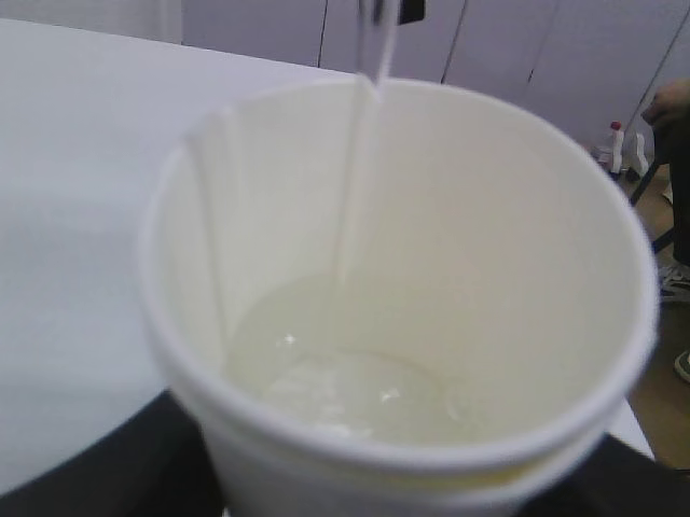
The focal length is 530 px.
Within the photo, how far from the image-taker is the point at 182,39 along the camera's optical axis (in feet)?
3.60

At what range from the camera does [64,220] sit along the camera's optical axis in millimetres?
248

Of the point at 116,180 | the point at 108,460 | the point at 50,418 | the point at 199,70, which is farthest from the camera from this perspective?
the point at 199,70

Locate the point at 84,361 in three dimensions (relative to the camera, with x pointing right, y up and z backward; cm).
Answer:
(-9.5, -4.4, -19.4)

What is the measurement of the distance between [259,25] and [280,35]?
49mm

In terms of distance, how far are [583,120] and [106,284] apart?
160.3 centimetres

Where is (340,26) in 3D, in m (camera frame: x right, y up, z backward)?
(-0.011, 0.468, -1.163)

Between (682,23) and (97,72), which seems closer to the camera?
(97,72)

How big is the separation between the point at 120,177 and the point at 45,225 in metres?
0.05

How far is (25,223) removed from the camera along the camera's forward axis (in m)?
0.24

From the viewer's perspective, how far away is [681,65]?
1.48 meters

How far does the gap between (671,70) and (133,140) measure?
161.6cm

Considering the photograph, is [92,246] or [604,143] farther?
[604,143]

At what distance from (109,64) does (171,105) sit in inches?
2.71

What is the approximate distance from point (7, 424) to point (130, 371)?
4.0 centimetres

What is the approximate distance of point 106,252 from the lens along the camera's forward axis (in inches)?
9.36

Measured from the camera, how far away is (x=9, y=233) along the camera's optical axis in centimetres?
23.6

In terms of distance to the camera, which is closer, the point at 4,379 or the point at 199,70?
the point at 4,379

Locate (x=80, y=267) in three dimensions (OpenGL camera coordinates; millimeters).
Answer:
(-113, -11, -228)

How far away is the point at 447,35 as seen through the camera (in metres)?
1.30

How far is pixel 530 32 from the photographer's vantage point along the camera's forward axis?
4.414 feet

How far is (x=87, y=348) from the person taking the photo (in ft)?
0.65

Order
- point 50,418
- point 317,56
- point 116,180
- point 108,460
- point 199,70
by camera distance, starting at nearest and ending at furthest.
point 108,460 → point 50,418 → point 116,180 → point 199,70 → point 317,56
